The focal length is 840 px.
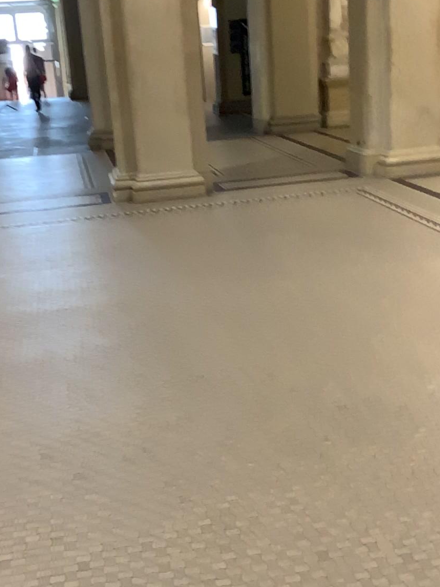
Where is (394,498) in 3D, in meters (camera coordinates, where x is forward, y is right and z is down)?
(2.85, 0.59, 0.69)

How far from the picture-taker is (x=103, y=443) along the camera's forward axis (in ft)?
11.0

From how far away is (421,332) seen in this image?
4332mm

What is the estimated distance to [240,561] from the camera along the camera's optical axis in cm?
256

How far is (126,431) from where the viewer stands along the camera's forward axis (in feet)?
11.3

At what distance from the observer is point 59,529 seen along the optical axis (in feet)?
9.13

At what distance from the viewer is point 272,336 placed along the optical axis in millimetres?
4418

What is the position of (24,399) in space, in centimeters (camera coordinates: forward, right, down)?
(381, -88, 48)

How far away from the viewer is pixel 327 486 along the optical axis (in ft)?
9.67

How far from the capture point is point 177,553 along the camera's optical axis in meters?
2.61

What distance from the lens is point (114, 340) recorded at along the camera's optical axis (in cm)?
448
